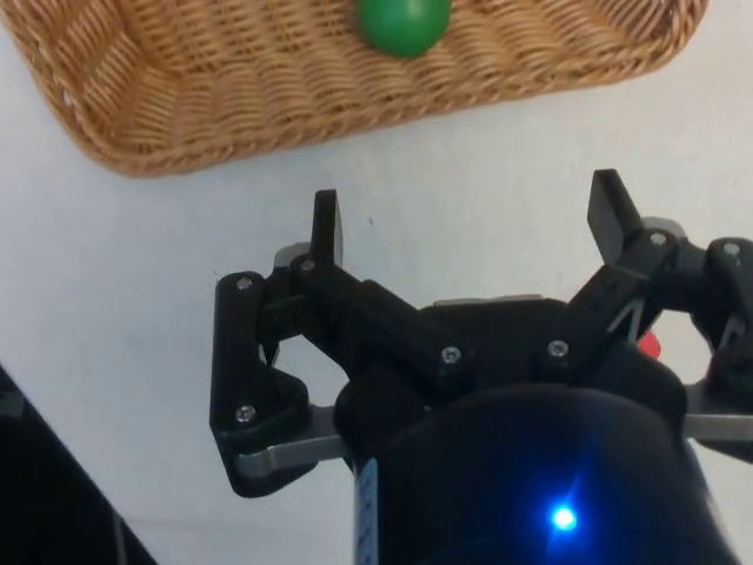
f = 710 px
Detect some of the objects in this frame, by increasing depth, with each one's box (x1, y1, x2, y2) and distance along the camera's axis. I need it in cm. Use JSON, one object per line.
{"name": "green ball", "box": [358, 0, 452, 58], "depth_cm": 33.3}
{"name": "wicker basket", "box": [0, 0, 708, 175], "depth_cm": 37.4}

